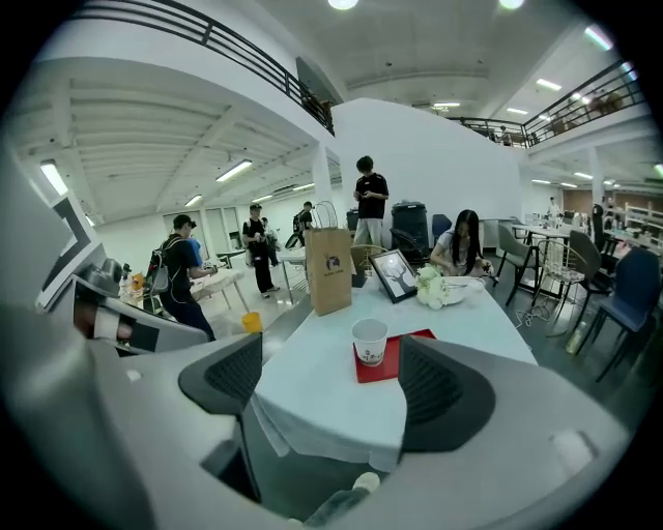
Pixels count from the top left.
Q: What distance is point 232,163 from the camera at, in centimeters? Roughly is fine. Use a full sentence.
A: The camera sees point 232,163 at a depth of 288 centimeters.
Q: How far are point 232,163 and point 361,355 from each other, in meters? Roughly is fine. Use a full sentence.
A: A string stretched from point 232,163 to point 361,355 would measure 4.24 meters.
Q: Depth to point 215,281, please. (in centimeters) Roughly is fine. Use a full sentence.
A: The z-distance from the camera to point 215,281 is 169 centimeters.
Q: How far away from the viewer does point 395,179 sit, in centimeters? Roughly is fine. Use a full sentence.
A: Point 395,179 appears at a camera distance of 271 centimeters.
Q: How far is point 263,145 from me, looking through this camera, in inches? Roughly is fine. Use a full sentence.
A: In this image, the depth of point 263,145 is roughly 100 inches.
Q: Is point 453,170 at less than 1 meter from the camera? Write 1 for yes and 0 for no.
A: 0
